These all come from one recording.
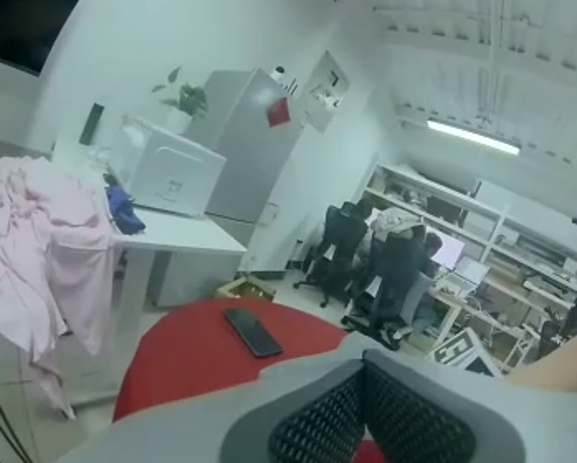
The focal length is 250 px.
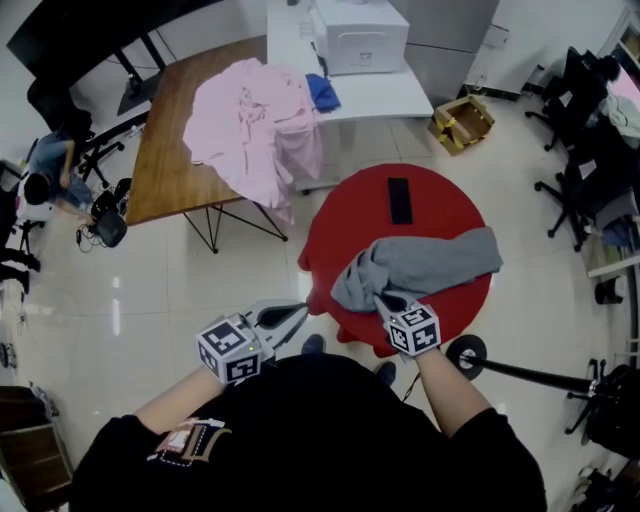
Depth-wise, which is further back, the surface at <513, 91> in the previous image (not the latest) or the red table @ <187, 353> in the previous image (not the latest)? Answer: surface at <513, 91> in the previous image (not the latest)
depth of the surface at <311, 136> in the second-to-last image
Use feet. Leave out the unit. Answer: 7.2
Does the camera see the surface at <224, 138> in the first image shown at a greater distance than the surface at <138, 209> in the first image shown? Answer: Yes.
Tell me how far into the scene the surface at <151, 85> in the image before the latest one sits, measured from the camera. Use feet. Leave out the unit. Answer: 4.5
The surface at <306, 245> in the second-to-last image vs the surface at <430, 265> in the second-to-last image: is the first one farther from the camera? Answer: Yes.
